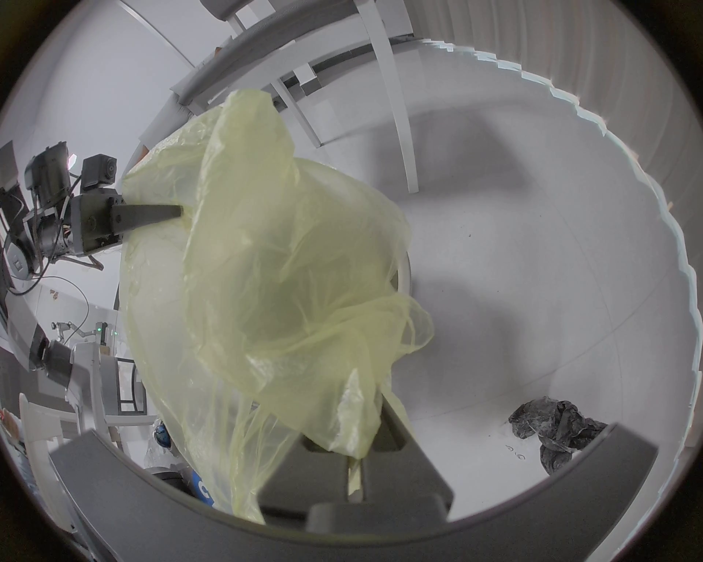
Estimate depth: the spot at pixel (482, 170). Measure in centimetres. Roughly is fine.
39 cm
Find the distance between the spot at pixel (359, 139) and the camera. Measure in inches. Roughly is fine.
24 in
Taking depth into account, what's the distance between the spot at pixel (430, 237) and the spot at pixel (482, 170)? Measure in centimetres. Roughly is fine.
26 cm
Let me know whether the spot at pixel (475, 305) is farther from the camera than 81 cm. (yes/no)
no
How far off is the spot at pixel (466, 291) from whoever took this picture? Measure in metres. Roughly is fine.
0.34 m
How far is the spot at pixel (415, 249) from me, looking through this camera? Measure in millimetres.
403 mm
